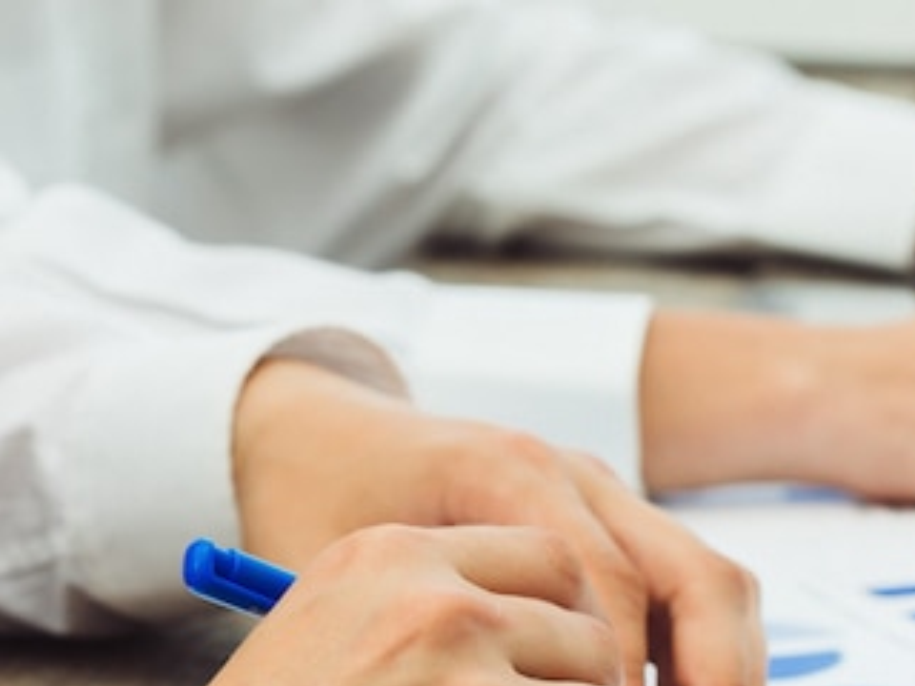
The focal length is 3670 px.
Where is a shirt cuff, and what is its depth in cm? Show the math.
Pixel: (170, 455)
Opposite edges: (72, 581), (281, 330)
Apparent size = √((281 − 72)² + (581 − 330)²) = 327 px
True size ≈ 8.9 cm
Depth = focal length × true size ÷ apparent size = 3670 × 8.9 ÷ 327 = 99.9 cm
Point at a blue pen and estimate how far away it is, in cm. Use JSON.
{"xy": [273, 584], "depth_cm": 84.8}
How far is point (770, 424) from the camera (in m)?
1.127
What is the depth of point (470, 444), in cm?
93.5
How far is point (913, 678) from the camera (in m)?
0.978
